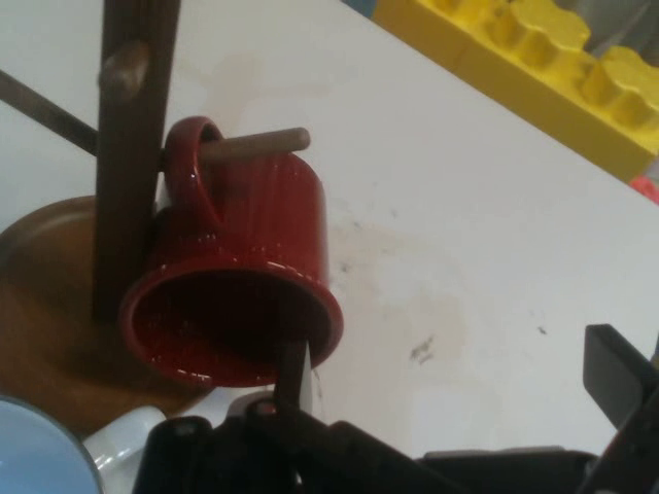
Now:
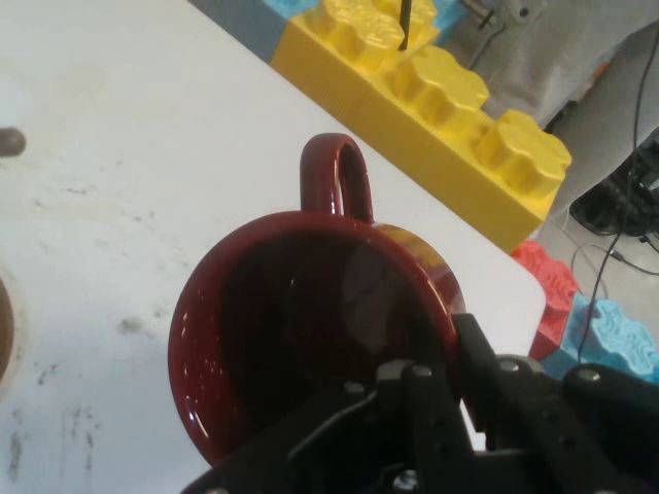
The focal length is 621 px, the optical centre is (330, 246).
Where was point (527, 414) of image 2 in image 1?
on the gripper
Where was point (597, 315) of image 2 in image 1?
out of view
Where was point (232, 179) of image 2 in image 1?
[378, 144]
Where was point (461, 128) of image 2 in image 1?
[565, 69]
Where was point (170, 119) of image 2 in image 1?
[317, 94]
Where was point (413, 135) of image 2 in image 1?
[516, 81]
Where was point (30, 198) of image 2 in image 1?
hidden
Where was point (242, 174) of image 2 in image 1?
[386, 138]
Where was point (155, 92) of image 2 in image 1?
[300, 70]
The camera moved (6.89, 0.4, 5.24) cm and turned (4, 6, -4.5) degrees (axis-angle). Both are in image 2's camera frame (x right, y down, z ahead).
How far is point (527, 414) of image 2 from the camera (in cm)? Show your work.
Match in image 1: it moves with the camera, so can't triangulate
Depth by eye: about 11.6 cm
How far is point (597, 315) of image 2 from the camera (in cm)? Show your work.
Match in image 1: out of view, so can't triangulate
Depth by eye: about 101.6 cm
